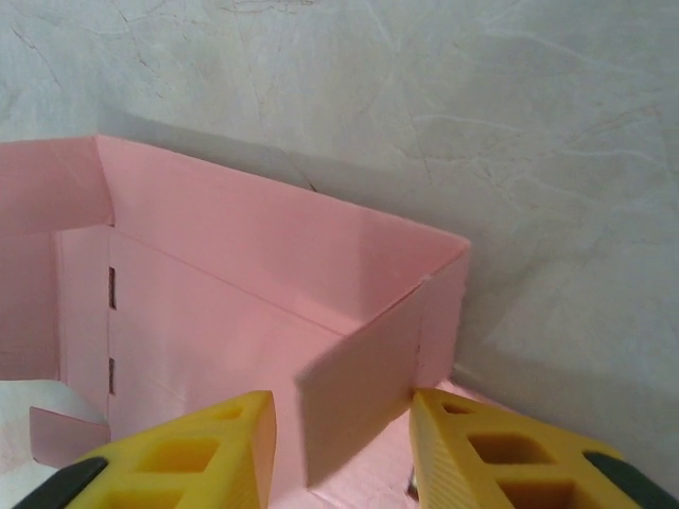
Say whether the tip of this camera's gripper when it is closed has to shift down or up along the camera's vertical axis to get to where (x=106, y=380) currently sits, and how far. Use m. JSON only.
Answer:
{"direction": "down", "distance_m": 0.024}

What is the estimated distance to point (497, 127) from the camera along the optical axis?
90 millimetres

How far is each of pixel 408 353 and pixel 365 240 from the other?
34mm

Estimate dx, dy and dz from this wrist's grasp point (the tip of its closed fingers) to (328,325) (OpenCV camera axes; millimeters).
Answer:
(-3, -15, 29)

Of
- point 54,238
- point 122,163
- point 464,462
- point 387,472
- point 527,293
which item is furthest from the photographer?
point 54,238

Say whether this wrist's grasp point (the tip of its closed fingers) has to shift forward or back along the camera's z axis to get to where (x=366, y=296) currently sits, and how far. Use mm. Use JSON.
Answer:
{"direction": "forward", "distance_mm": 20}

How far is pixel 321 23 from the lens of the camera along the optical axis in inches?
4.32

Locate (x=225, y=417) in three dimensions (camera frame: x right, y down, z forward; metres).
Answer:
(-0.021, 0.031, 0.079)

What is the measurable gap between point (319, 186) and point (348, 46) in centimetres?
3.7

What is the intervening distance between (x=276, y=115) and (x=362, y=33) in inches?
1.31

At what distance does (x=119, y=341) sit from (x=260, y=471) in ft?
0.44

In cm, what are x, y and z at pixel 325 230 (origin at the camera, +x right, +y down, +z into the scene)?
(-0.3, -0.7, 11.7)

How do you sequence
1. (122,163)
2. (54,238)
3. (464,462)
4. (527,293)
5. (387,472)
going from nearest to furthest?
(464,462)
(527,293)
(387,472)
(122,163)
(54,238)

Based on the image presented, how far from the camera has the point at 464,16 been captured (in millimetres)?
91

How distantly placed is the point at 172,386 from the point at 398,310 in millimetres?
125

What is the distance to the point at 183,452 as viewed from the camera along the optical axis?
72 millimetres

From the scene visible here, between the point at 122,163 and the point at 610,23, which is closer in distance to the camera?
the point at 610,23

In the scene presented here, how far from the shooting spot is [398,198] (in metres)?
0.10

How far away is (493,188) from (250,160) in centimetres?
7.3

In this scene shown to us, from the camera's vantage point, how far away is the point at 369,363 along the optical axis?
0.08 m

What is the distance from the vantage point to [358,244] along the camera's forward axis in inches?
4.40

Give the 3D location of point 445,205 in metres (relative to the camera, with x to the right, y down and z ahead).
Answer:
(0.026, -0.012, 0.099)

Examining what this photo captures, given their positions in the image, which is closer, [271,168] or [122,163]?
[271,168]

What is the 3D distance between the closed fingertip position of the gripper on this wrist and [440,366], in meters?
0.03

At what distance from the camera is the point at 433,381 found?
3.92 inches

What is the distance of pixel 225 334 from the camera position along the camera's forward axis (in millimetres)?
147

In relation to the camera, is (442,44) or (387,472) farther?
(387,472)
